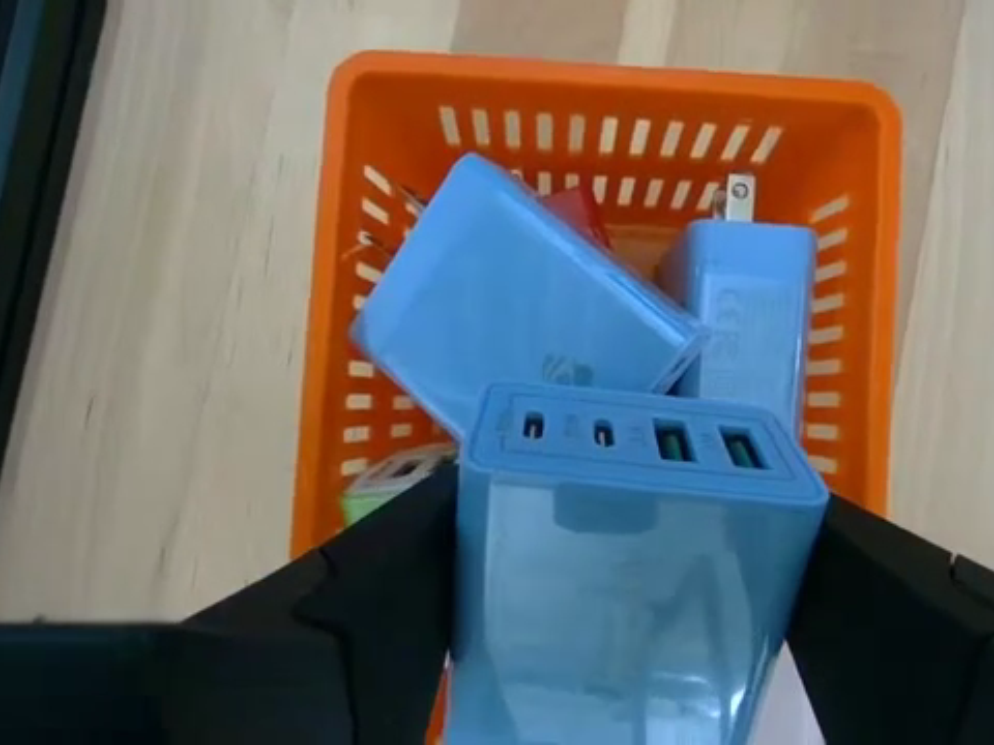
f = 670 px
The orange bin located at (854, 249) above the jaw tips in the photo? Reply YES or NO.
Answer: YES
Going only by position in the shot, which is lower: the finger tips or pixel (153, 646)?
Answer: pixel (153, 646)
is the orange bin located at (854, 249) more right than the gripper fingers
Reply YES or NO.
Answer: YES
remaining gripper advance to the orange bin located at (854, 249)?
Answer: 0.043 m
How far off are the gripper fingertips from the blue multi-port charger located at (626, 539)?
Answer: 0.029 m
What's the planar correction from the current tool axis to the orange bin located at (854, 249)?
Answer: 0.053 m to the right / 0.033 m up
